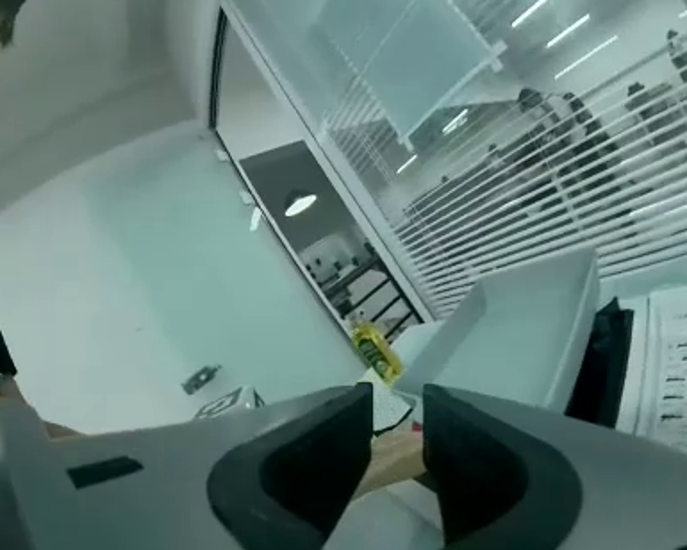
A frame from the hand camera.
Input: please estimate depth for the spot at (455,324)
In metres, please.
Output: The depth is 0.287 m.
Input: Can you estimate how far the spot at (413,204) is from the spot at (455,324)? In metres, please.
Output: Approximately 0.490 m.
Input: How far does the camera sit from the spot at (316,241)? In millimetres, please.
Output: Around 2041 mm.
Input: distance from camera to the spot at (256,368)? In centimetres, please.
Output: Its depth is about 151.0 cm.
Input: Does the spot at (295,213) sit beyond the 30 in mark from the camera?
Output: Yes.
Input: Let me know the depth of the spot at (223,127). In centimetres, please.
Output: Looks like 167.9 cm.
